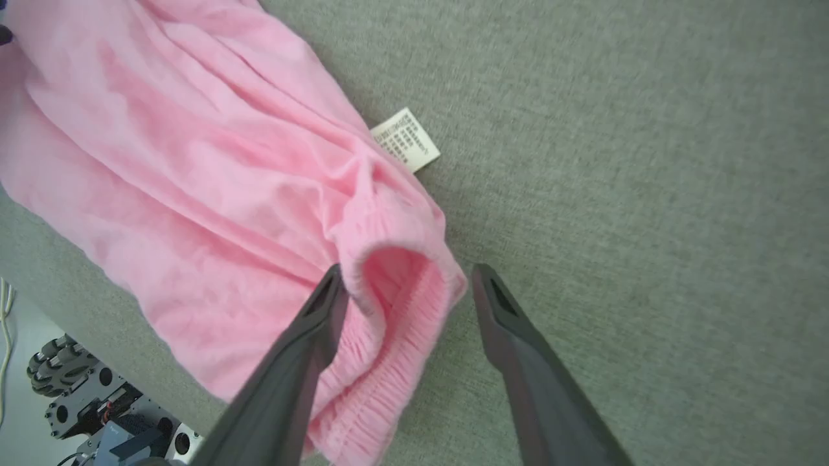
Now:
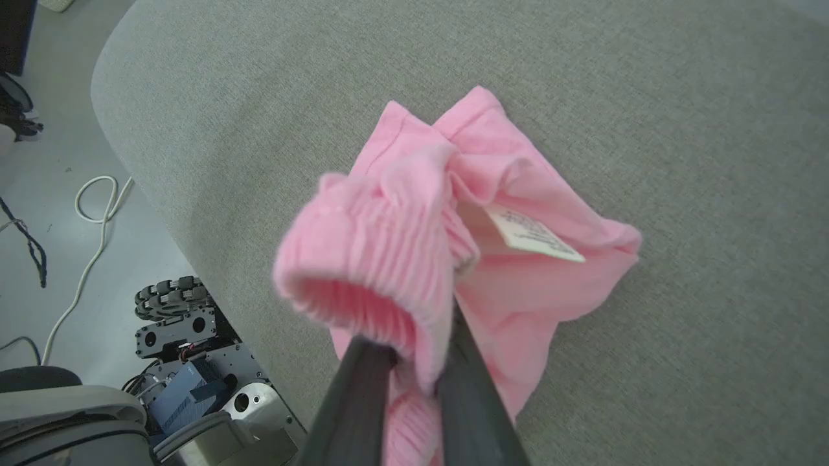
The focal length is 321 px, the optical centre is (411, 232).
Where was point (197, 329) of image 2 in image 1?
[105, 382]
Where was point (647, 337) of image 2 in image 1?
[492, 96]
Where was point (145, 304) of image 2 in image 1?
[37, 376]
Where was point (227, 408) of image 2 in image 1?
[169, 454]
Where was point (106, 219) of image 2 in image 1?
[4, 314]
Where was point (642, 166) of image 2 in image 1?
out of view
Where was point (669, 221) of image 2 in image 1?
out of view
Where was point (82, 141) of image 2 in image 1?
out of view
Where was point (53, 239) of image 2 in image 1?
out of view
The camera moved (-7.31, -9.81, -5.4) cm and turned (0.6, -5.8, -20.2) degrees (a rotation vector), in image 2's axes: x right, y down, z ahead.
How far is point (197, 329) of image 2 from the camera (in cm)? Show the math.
In image 1: (105, 382)
Lens distortion: too large to triangulate
Depth ≈ 52.8 cm
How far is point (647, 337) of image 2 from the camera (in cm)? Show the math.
In image 1: (492, 96)
Lens distortion: small
With the camera's turn undone = (492, 96) rotated by (-0.6, 5.8, 20.2) degrees = (570, 138)
Shift in y = 138 − 337 = -199 px
Pixels from centre = 138 − 232 = -94 px
Depth = (focal length × move down − pixels from centre × move ahead) / shift = (321 × (-9.81) − (-94) × (-5.4)) / (-199) = (-3149.01 − 507.6) / (-199) = -3656.61 / (-199) = 18.4 cm
